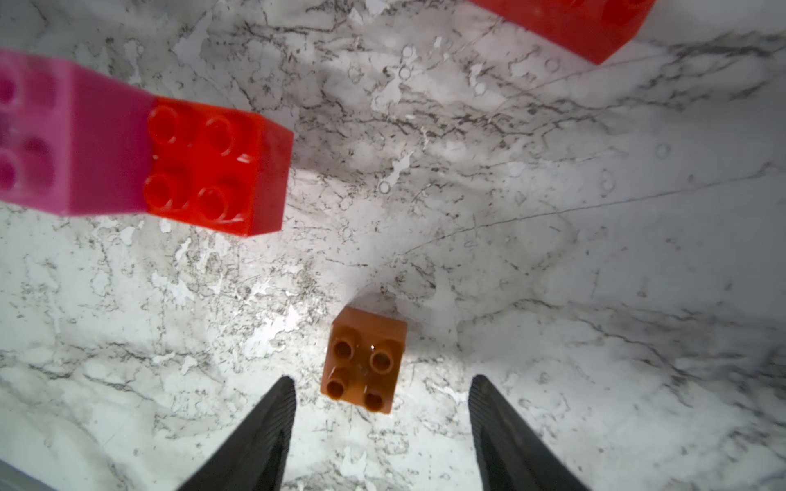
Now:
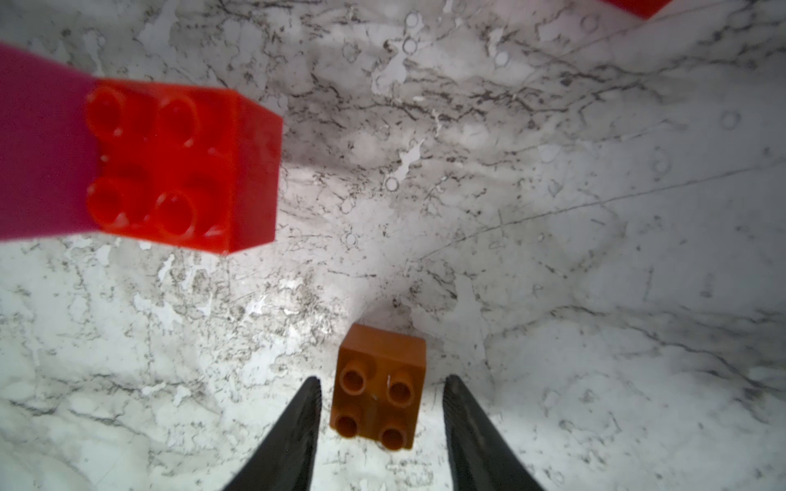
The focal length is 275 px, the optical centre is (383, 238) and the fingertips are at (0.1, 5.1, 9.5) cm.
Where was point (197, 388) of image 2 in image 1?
[203, 359]
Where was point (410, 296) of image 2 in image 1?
[396, 284]
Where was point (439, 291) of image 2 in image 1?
[420, 281]
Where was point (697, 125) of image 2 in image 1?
[636, 153]
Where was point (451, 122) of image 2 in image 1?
[436, 138]
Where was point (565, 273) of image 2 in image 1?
[527, 270]
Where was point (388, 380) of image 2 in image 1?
[372, 350]
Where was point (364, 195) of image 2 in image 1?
[360, 196]
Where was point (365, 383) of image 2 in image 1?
[353, 352]
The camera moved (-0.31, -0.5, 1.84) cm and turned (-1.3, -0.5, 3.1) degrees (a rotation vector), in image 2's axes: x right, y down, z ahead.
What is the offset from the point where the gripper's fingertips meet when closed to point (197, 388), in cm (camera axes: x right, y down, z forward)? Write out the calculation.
In image 1: (203, 359)
Lens distortion: small
With the camera's turn undone = (203, 359) rotated by (1.3, 0.5, -3.1) degrees = (215, 360)
Shift in y = 360 - 388 = -28 px
Pixels from centre = 360 - 238 = 122 px
Depth = (focal length * move down - pixels from centre * move ahead) / shift = (275 * (-0.5) - 122 * 1.84) / (-28) = (-137.5 - 224.48) / (-28) = -361.98 / (-28) = 12.9 cm
Right of the camera: about -8.8 cm
Down from the camera: about 6.6 cm
From the fingertips = (right, down, depth) - fingertips = (-8.8, 6.6, 12.9) - (0.1, 5.1, 9.5) = (-8.9, 1.5, 3.4) cm
Between the fingers? no
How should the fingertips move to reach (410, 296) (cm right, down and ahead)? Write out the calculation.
In image 1: (396, 284)
Lens distortion: small
With the camera's turn undone = (396, 284) rotated by (1.3, 0.5, -3.1) degrees = (401, 277)
Shift in y = 277 - 296 = -19 px
Pixels from centre = 277 - 238 = 39 px
Depth = (focal length * move down - pixels from centre * move ahead) / shift = (275 * (-0.5) - 39 * 1.84) / (-19) = (-137.5 - 71.76) / (-19) = -209.26 / (-19) = 11.0 cm
Right of the camera = (x - centre x) * depth / focal length = (410 - 383) * 11.0 / 275 = 1.1 cm
Down from the camera = (y - centre y) * depth / focal length = (296 - 238) * 11.0 / 275 = 2.3 cm
From the fingertips = (right, down, depth) - fingertips = (1.1, 2.3, 11.0) - (0.1, 5.1, 9.5) = (1.0, -2.8, 1.5) cm
Between the fingers? no
